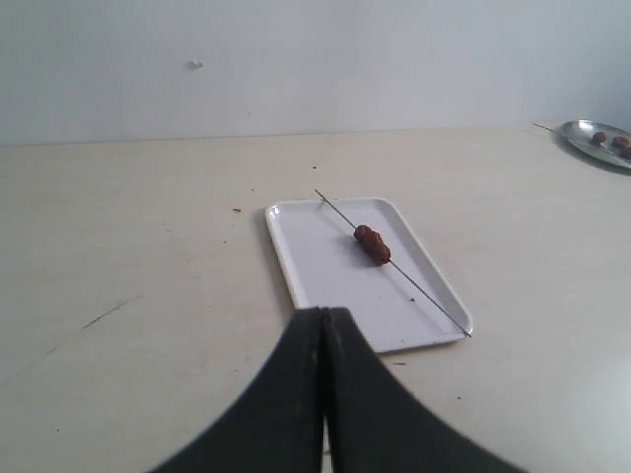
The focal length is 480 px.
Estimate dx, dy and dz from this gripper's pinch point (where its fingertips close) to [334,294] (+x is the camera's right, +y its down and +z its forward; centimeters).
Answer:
(2.3, 6.1, 44.2)

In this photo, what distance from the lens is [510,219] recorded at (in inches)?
29.25

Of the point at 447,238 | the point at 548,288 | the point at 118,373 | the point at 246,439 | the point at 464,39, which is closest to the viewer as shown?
the point at 246,439

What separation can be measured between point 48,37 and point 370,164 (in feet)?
1.630

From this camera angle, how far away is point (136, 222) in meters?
0.613

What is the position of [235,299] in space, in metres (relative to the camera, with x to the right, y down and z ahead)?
(-0.086, 0.093, 0.534)

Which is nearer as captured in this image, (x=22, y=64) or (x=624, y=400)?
(x=624, y=400)

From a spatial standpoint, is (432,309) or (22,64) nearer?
(432,309)

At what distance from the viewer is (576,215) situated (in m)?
0.781

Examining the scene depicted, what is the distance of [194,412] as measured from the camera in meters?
0.424

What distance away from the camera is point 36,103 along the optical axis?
26.88 inches

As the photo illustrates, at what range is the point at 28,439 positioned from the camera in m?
0.386

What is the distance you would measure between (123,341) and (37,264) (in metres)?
0.148

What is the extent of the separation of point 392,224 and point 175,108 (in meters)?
0.379

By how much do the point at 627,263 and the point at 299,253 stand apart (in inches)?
18.55

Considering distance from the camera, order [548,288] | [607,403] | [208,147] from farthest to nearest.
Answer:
1. [208,147]
2. [548,288]
3. [607,403]

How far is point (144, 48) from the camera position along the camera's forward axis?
686 mm

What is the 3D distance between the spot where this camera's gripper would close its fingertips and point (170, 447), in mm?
341

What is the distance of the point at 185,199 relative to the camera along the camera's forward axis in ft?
2.181

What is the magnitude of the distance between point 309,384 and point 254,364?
0.409m

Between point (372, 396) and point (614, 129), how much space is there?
1.219 metres

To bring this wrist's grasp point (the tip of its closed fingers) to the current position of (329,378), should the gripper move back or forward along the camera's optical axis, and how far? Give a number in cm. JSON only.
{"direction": "back", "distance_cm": 2.7}

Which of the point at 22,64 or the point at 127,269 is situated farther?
the point at 22,64

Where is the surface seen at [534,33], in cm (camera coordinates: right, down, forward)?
(40.1, -32.9, 88.8)

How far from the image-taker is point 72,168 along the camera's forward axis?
0.683 m

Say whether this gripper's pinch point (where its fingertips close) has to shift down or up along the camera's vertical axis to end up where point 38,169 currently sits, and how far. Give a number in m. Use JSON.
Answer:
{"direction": "up", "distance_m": 0.093}

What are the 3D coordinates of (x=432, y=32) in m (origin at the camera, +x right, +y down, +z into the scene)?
(0.200, -0.307, 0.822)
